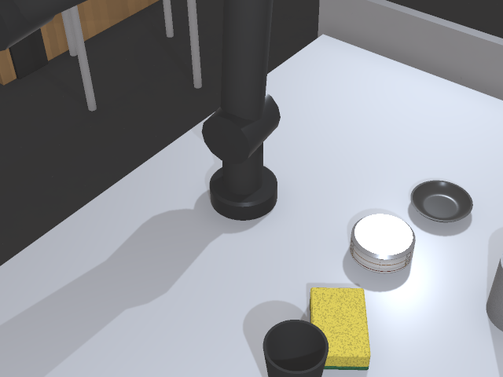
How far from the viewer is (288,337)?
806 millimetres

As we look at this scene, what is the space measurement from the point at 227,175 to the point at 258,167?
1.81 inches

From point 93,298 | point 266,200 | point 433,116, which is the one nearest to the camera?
point 93,298

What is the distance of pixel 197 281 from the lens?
0.97m

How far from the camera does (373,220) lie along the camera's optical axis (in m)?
1.00

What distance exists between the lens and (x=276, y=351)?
2.652ft

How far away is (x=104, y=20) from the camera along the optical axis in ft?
9.54

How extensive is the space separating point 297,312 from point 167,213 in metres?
0.26

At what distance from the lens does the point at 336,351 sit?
0.85 metres

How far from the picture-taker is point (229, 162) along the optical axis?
3.252 feet

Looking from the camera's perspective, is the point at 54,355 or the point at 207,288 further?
the point at 207,288

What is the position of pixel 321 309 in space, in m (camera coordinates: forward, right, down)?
(0.893, 0.085, 0.147)

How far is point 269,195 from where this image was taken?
1.04 m

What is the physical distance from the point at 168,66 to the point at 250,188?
178.2 centimetres

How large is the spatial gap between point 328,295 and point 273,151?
327mm

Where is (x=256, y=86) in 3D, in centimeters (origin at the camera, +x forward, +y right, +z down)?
(92.2, 0.6, -12.8)

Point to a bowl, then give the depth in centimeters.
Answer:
(441, 201), 107.0 centimeters

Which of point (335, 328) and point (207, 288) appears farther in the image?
point (207, 288)
